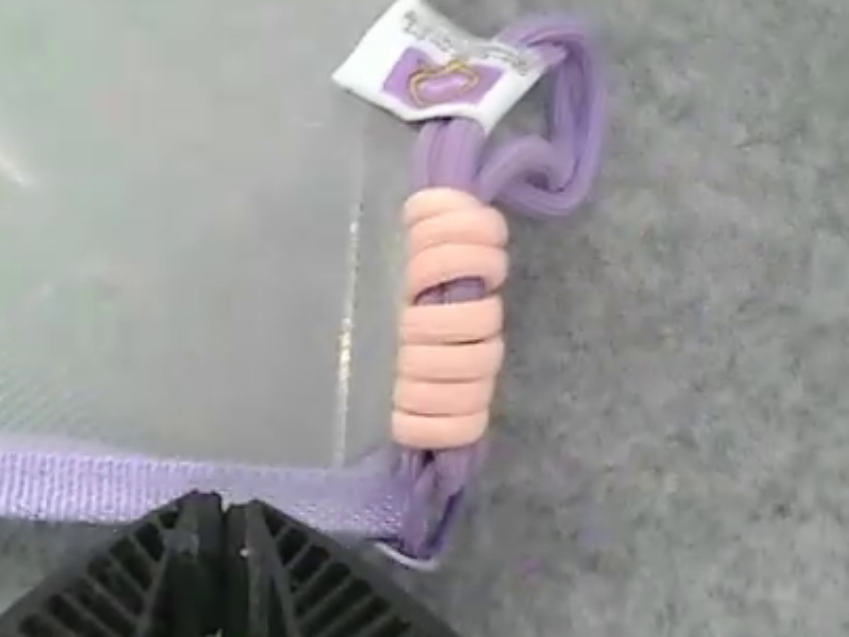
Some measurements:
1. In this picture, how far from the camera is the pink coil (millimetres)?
165 mm
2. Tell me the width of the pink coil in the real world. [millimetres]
18 mm
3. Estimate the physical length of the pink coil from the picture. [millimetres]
48 mm
